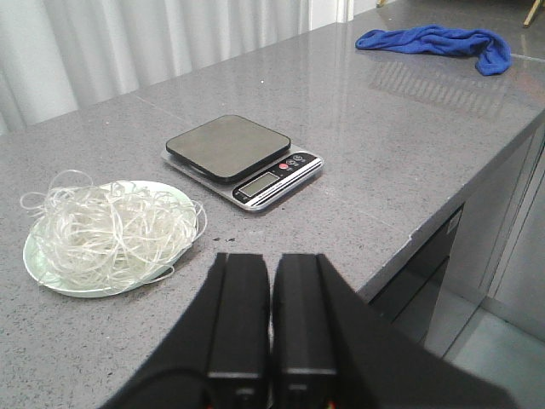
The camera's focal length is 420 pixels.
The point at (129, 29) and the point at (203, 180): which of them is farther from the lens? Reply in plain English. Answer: Probably the point at (129, 29).
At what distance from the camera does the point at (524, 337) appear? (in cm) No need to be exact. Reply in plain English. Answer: Roughly 134 centimeters from the viewpoint.
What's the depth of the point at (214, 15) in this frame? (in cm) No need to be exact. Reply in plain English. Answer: I'd say 94 centimeters.
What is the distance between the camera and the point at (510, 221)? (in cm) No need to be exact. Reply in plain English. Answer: The point at (510, 221) sits about 119 centimeters away.
